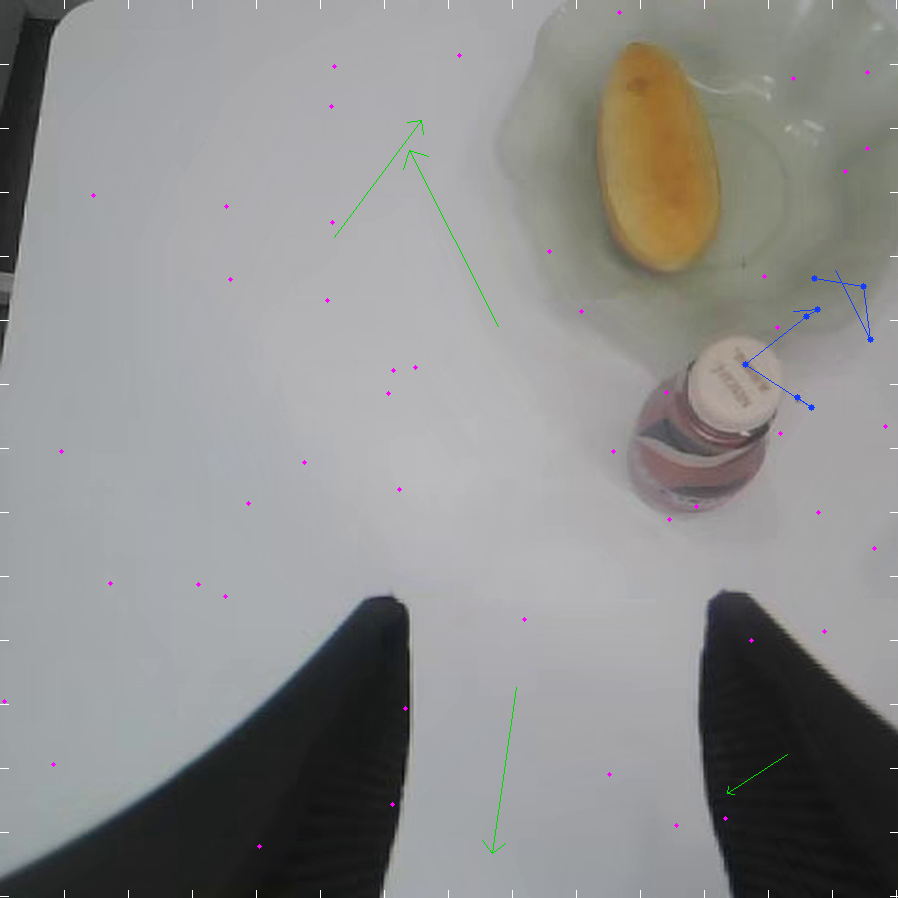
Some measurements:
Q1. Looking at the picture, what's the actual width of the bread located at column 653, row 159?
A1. 59 millimeters

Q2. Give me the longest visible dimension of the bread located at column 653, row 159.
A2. 117 millimeters

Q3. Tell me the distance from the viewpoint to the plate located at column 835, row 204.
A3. 495 millimeters

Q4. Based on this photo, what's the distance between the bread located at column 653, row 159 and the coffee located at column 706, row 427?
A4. 172 millimeters

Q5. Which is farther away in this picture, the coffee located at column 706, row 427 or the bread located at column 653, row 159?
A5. the bread

